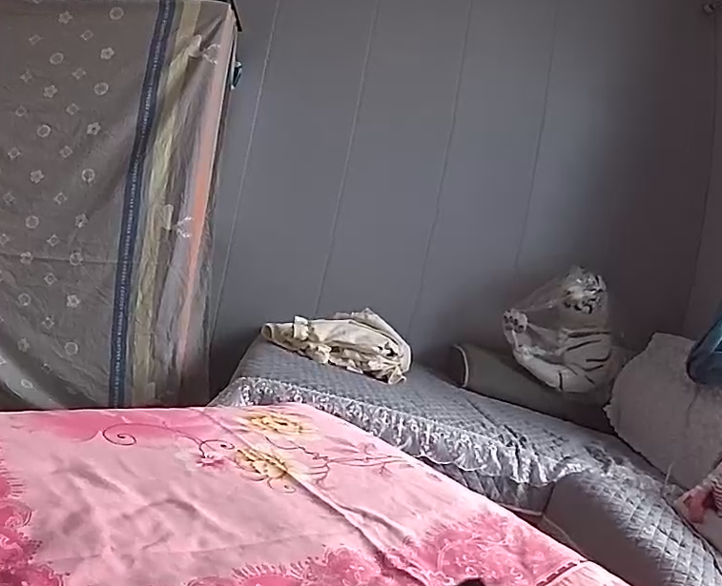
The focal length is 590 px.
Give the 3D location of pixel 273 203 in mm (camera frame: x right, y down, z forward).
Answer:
(-343, -369, 2373)

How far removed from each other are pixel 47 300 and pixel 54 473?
153.1cm

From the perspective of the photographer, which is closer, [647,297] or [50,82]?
[50,82]

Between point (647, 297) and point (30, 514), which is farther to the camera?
point (647, 297)

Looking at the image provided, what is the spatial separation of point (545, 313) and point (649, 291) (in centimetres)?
72.7

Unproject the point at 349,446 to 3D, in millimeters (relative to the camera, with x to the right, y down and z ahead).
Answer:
(-13, 202, 764)

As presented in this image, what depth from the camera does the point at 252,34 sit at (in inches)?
90.88

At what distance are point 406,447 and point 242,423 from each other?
0.828 metres

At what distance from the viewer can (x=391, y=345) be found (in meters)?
2.009

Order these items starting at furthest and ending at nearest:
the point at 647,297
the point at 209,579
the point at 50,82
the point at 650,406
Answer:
the point at 647,297
the point at 650,406
the point at 50,82
the point at 209,579

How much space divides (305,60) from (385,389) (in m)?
1.420

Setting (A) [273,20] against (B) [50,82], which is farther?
(A) [273,20]

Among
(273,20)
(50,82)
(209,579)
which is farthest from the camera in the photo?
(273,20)

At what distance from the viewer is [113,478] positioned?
1.651ft

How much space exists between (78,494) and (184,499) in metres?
0.101

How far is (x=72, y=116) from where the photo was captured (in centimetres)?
177.2

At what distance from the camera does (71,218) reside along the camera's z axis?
5.880ft

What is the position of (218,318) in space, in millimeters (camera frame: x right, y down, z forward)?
(-578, 102, 2356)

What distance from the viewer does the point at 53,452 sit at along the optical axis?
0.521m

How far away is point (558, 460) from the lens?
5.244ft

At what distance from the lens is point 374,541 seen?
1.719ft

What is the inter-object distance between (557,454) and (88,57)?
6.435ft

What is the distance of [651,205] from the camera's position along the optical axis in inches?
101.89
